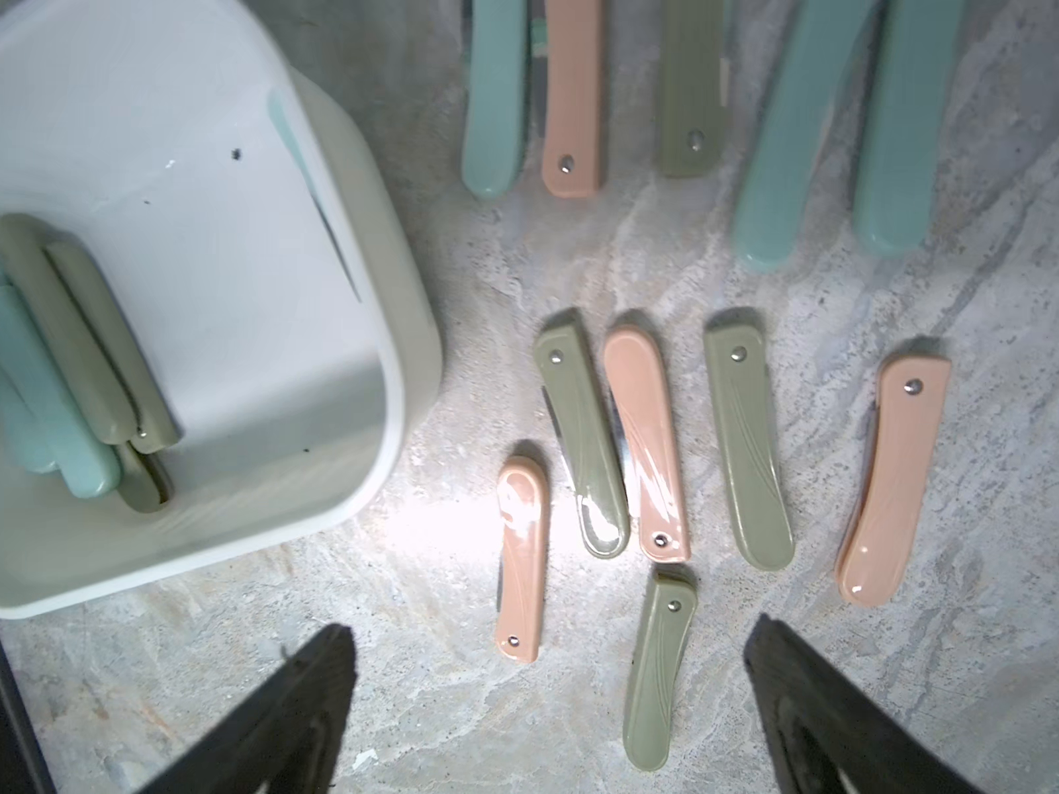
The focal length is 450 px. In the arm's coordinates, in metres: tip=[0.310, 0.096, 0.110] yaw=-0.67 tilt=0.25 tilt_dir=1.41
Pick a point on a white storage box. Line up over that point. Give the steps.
White storage box: pixel (130, 120)
Spot straight below the gripper: (574, 456)
Error right in the image: about -0.187 m
Error up in the image: about 0.128 m
Image right, in the arm's axes = (cos(yaw), sin(yaw)) = (cos(-0.67), sin(-0.67)) = (0.784, -0.621)
Image up, in the arm's axes = (-sin(yaw), cos(yaw)) = (0.621, 0.784)
Move = error right * image right + error up * image up = -0.187 * (0.784, -0.621) + 0.128 * (0.621, 0.784) = (-0.067, 0.216) m
New position = tip + move = (0.310, 0.096) + (-0.067, 0.216) = (0.243, 0.312) m
Distance to move = sqrt((-0.067)^2 + 0.216^2) = 0.226 m
Lined up before the move (within 0.02 m)? 0.226 >= 0.02, so no
